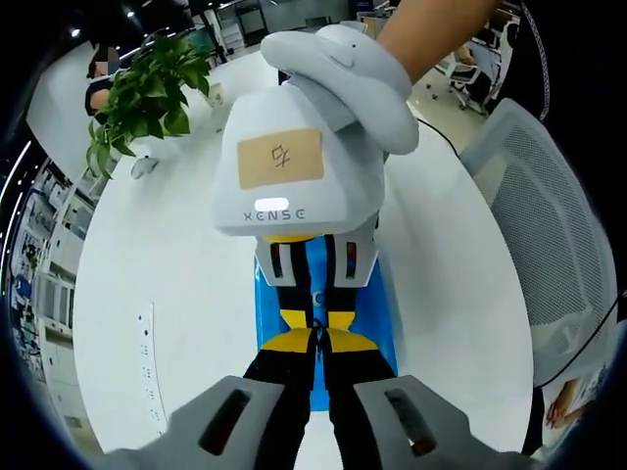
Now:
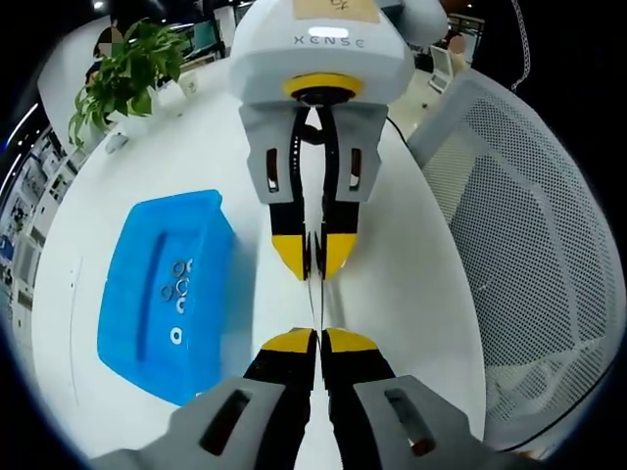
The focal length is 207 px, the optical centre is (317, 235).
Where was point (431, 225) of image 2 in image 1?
[490, 232]
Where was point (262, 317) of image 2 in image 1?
[406, 319]
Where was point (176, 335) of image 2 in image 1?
hidden
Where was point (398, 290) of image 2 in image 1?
[479, 282]
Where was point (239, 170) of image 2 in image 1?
hidden
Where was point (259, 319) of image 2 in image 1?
[404, 321]
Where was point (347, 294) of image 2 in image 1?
[454, 290]
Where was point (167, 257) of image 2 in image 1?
hidden
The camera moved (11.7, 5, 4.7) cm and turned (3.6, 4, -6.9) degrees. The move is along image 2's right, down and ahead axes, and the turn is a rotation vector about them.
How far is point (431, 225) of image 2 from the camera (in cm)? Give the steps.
In image 1: (490, 232)
Lens distortion: too large to triangulate
Estimated depth ≈ 19.5 cm
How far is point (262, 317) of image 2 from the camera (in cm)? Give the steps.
In image 1: (406, 319)
Lens distortion: too large to triangulate
Estimated depth ≈ 15.4 cm
